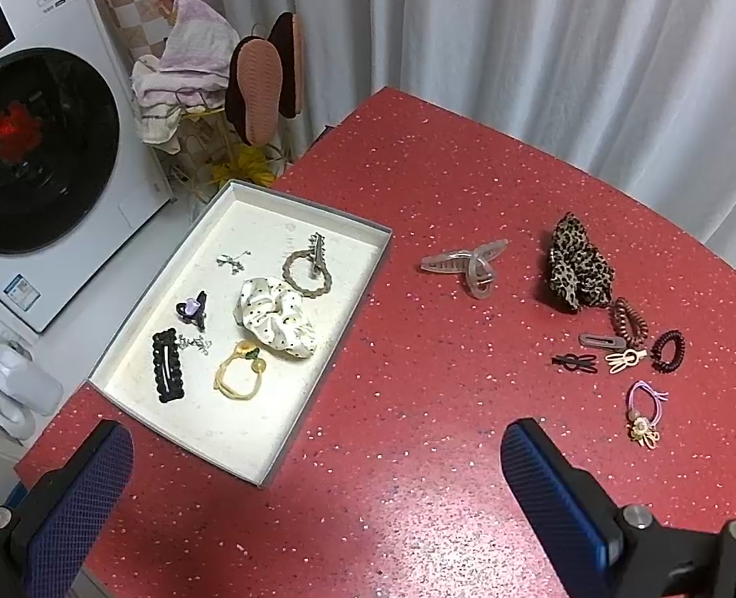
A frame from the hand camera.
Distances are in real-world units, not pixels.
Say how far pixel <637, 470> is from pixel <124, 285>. about 123.7 centimetres
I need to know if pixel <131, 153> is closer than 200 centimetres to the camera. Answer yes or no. yes
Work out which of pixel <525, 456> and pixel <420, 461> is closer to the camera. pixel <525, 456>
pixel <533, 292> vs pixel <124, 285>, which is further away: pixel <124, 285>
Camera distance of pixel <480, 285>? about 45.8 centimetres
